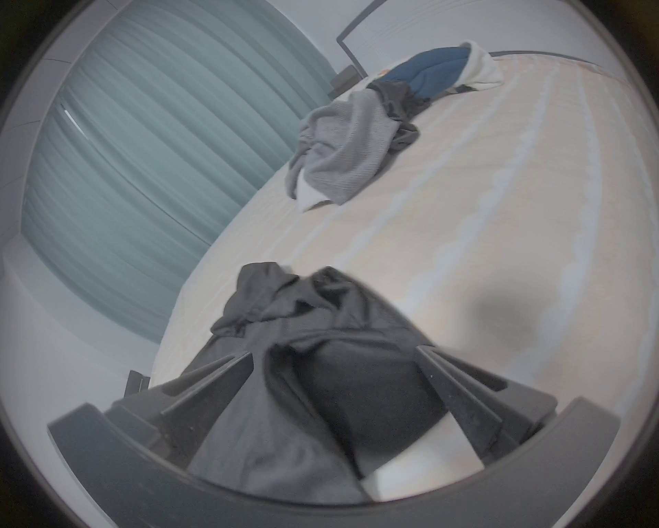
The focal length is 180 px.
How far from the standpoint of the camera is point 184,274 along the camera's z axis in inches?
52.61

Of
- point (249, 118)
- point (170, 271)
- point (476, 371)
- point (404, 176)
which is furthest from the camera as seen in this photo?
point (170, 271)

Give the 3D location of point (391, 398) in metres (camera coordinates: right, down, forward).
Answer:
(0.033, 0.071, 0.078)

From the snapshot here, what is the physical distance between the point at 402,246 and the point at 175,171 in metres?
1.573

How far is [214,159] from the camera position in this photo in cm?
102.5

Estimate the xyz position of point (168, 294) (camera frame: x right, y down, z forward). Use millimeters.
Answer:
(-1568, 291, 1356)

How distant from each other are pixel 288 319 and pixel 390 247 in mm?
113

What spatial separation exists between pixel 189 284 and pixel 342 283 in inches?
42.01

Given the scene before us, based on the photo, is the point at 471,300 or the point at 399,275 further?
the point at 399,275

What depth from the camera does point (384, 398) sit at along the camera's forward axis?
0.079m

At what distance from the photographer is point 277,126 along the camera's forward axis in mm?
1073

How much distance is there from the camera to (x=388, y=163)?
0.720 feet

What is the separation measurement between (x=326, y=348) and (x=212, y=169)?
57.83 inches

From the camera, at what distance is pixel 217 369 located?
63 mm

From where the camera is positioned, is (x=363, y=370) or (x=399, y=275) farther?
(x=399, y=275)

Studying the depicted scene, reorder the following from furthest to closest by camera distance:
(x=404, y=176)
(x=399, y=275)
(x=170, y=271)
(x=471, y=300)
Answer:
(x=170, y=271) > (x=404, y=176) > (x=399, y=275) > (x=471, y=300)

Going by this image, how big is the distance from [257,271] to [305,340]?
0.376 feet

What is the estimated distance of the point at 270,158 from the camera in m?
1.175

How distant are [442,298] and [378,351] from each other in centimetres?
5.0

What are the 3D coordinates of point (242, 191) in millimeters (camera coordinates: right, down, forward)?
(-664, -555, 1217)

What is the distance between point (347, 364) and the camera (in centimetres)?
10.3

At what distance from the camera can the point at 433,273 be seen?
0.107 metres

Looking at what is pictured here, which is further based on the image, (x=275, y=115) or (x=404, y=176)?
(x=275, y=115)
